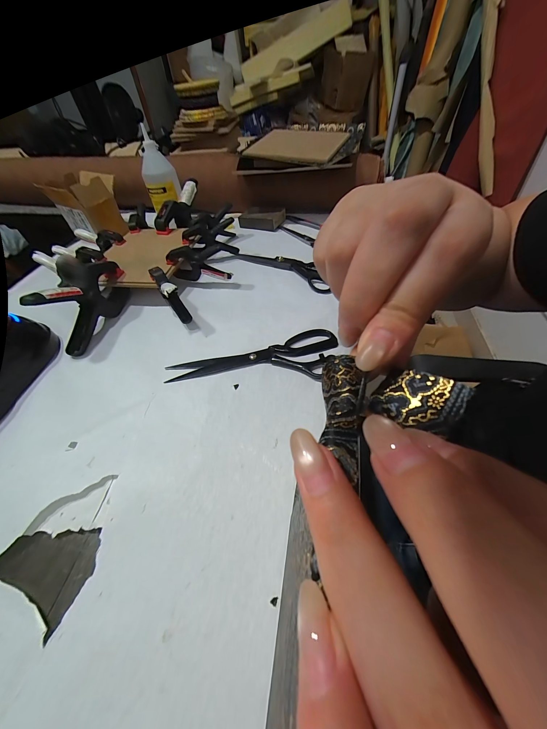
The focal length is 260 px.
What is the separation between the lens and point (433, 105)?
1.231m

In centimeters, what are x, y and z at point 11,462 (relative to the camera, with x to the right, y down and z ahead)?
(-29.4, 11.0, 28.7)

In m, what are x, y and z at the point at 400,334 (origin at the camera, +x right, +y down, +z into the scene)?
(0.047, -0.011, 0.095)

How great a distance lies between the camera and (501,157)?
96.0 cm

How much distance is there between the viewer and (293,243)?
23.22 inches

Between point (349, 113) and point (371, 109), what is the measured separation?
0.155m

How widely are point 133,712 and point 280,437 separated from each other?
0.733 feet

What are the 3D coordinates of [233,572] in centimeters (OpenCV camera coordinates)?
(-3.5, 17.9, 22.1)

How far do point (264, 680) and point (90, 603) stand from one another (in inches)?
6.02

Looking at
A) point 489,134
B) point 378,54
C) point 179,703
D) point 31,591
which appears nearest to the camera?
point 179,703

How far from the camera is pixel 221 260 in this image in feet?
1.800

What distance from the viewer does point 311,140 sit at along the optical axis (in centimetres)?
64.3

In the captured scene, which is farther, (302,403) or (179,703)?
(302,403)

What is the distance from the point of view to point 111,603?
213 millimetres

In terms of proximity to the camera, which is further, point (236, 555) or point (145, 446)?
point (145, 446)

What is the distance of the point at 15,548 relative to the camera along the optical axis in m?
0.239

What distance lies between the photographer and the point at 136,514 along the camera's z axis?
25.0cm

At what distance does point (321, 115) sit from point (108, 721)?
8.182 feet

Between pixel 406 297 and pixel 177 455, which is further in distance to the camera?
pixel 177 455

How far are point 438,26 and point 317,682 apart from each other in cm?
264.2

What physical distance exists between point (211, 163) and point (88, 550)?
798 mm

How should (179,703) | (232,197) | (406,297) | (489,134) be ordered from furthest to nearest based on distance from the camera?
(489,134)
(232,197)
(179,703)
(406,297)

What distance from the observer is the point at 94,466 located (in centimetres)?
28.1
